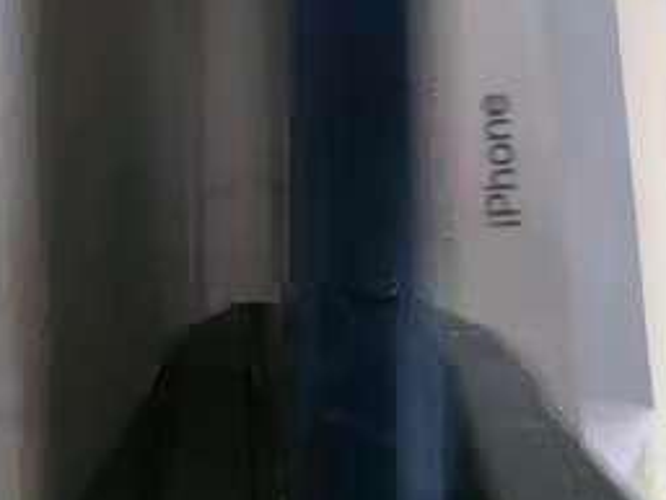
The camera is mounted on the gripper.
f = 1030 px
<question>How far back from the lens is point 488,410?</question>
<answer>74 millimeters</answer>
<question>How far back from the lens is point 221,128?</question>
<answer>115 millimeters</answer>
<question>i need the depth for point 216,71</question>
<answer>115 millimeters</answer>
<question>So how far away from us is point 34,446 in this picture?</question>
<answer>74 millimeters</answer>
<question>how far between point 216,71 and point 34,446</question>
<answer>55 millimeters</answer>
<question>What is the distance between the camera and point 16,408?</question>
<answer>72 millimeters</answer>
